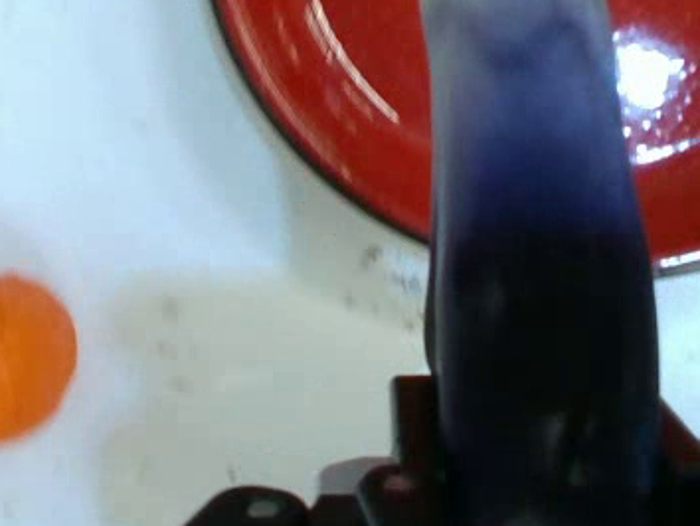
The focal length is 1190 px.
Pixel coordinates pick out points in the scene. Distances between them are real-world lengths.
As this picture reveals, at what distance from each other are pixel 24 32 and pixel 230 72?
74mm

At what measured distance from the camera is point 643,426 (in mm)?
149

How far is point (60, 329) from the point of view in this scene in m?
0.40

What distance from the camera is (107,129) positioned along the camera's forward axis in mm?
412

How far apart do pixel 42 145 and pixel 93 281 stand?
0.168 ft

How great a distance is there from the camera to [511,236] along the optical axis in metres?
0.15

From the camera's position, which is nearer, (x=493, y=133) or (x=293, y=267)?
(x=493, y=133)

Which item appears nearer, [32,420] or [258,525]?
[258,525]

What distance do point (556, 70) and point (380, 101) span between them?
0.801 feet

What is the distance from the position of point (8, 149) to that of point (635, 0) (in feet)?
0.72

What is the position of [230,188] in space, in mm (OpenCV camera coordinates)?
(-41, -26, 408)

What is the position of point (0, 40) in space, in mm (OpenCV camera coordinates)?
(-122, -78, 415)

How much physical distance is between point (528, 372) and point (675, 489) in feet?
0.07

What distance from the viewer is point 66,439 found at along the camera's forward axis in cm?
41.3

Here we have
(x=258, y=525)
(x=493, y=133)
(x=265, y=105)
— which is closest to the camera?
(x=258, y=525)

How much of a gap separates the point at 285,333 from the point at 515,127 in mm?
261

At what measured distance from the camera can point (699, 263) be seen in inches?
15.04

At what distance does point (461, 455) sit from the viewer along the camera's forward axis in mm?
150

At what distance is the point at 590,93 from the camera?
6.06 inches

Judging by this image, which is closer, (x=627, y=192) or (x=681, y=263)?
(x=627, y=192)

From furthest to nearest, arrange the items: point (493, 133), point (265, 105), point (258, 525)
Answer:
point (265, 105) > point (493, 133) > point (258, 525)

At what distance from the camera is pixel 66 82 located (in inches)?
16.25

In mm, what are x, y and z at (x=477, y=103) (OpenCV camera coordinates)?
(17, -21, 156)
